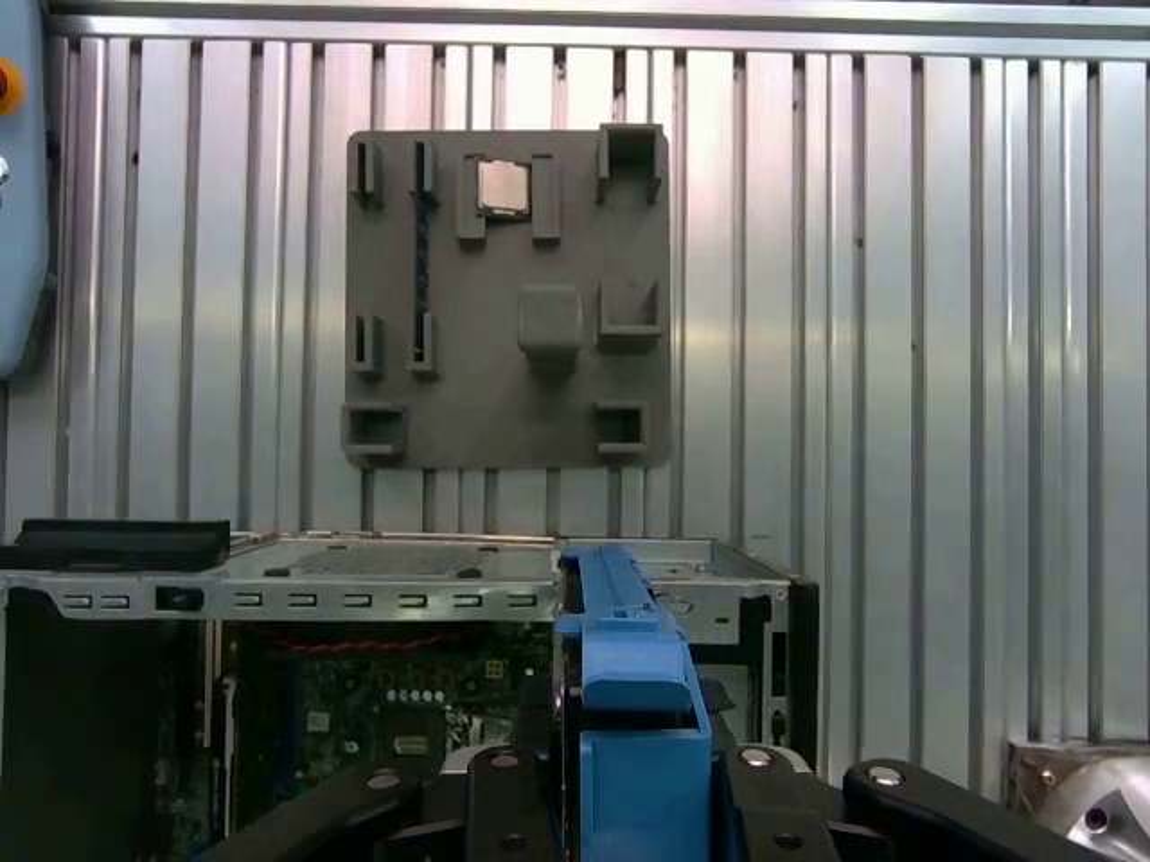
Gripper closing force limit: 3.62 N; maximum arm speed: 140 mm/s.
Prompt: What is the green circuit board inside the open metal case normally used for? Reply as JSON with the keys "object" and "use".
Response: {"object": "circuit board", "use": "connecting electronic components so they can work together"}

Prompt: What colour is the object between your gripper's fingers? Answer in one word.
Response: Blue

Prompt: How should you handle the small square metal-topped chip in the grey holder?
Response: Grip it gently by its edges and avoid touching the contacts on its underside.

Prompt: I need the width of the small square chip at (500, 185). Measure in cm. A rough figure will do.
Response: approx. 3 cm

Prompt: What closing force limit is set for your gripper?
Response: 3.62 N

